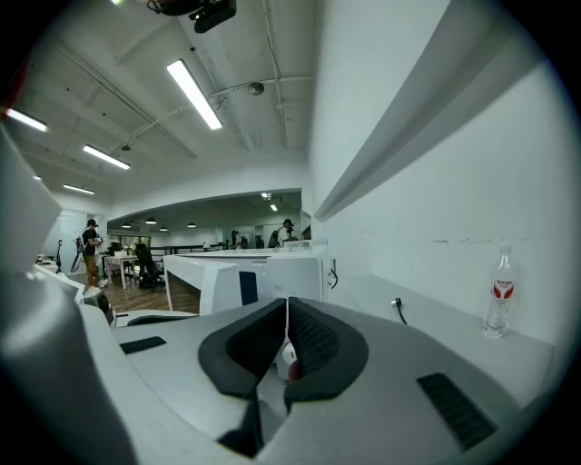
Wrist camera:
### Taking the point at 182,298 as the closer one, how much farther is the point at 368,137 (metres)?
Seen from the camera, the point at 368,137 lies further off than the point at 182,298 by about 0.204 m.

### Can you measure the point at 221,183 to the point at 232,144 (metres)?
The distance separating the point at 221,183 and the point at 232,144 is roughly 0.951 m.

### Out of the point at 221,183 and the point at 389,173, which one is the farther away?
Comparing how far the point at 221,183 and the point at 389,173 are from the camera, the farther is the point at 221,183.

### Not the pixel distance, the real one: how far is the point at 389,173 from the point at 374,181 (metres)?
In the real scene, the point at 389,173 and the point at 374,181 are separated by 0.161 m, point to point.

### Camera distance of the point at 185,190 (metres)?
The estimated depth of the point at 185,190 from the camera is 2.897 m.

